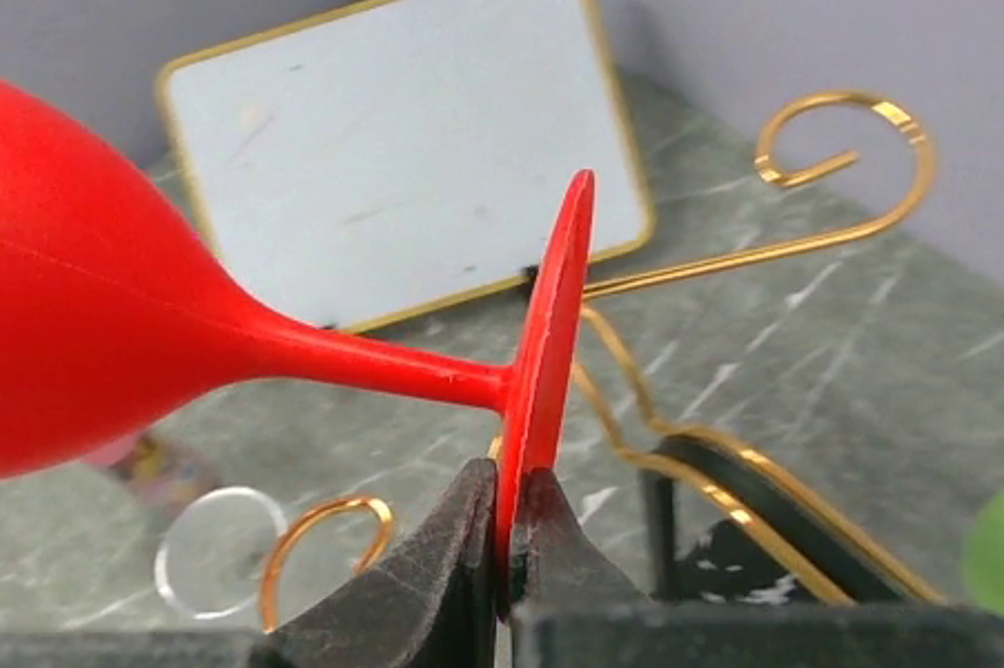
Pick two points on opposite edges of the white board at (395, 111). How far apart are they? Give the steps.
Actual size ≈ 20.8 cm
Edges: (363, 4), (451, 300)
Size in pixels = √((451 − 363)² + (300 − 4)²) = 309 px
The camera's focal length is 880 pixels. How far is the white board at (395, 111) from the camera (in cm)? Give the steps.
Depth = focal length × actual size ÷ size in pixels = 880 × 20.8 ÷ 309 = 59.2 cm
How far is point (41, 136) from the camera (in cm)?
14.0
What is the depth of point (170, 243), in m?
0.145
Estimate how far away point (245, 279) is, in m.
0.602
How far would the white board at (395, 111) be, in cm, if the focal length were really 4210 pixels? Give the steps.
Depth = focal length × actual size ÷ size in pixels = 4210 × 20.8 ÷ 309 = 283.4 cm
